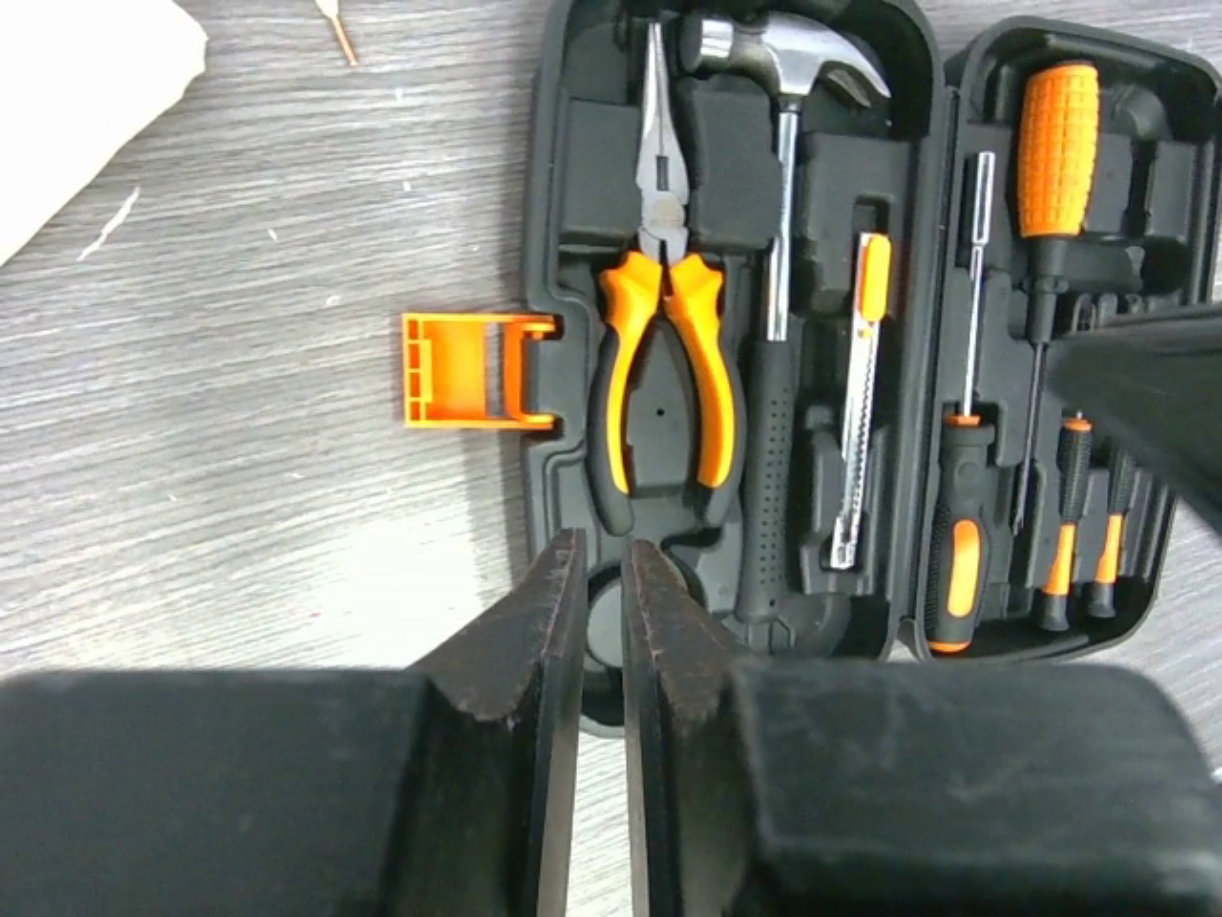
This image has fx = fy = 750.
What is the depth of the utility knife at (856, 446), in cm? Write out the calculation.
Actual size ≈ 12.5 cm
Opposite edges: (845, 570), (876, 234)
Apparent size = sqrt((876 - 845)^2 + (570 - 234)^2) = 337 px
Depth = focal length * actual size / apparent size = 750 * 12.5 / 337 = 27.8 cm
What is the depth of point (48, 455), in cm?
21.4
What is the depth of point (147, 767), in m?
0.03
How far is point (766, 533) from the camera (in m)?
0.28
